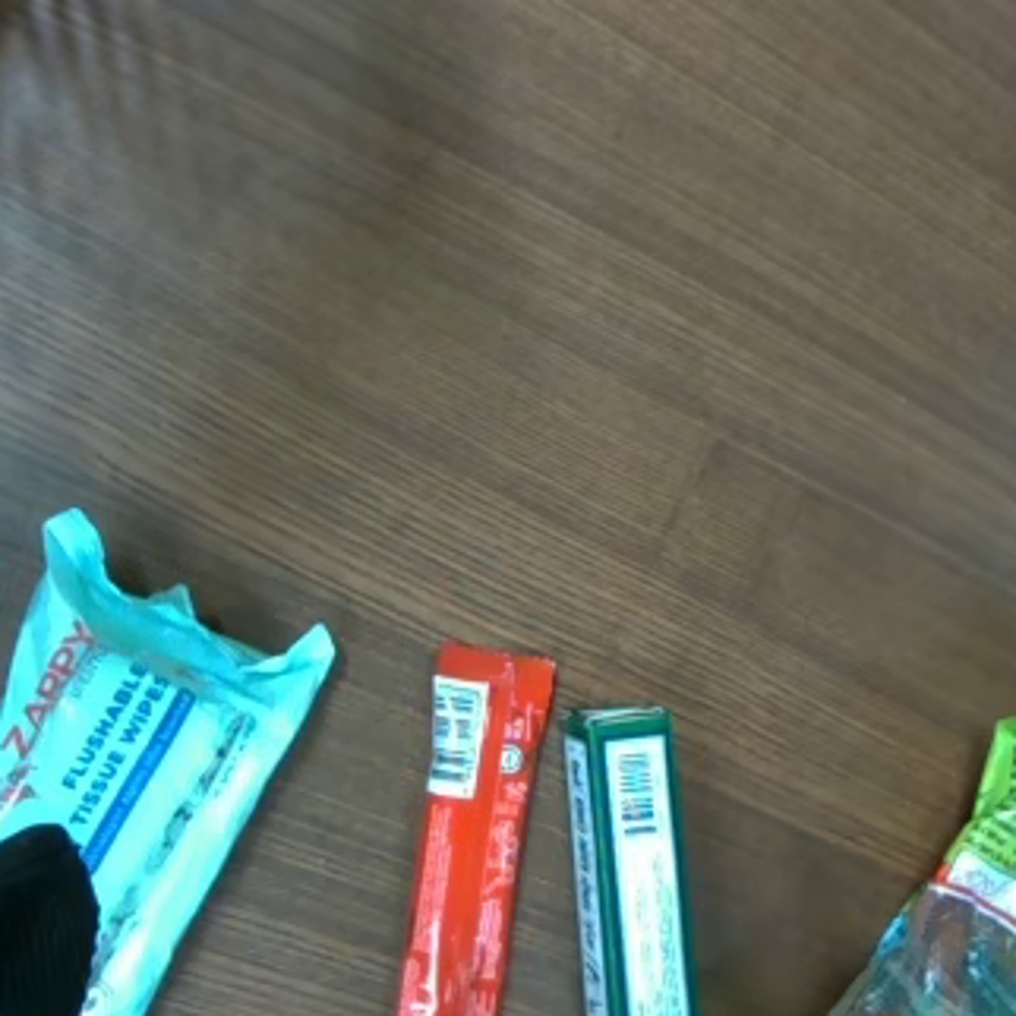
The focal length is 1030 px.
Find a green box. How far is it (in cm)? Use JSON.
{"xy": [642, 995], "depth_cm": 27.3}
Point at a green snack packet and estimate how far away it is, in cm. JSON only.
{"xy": [976, 1004], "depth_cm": 33.6}
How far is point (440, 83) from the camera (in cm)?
31.8
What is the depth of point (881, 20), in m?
0.378
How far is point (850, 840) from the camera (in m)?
0.339
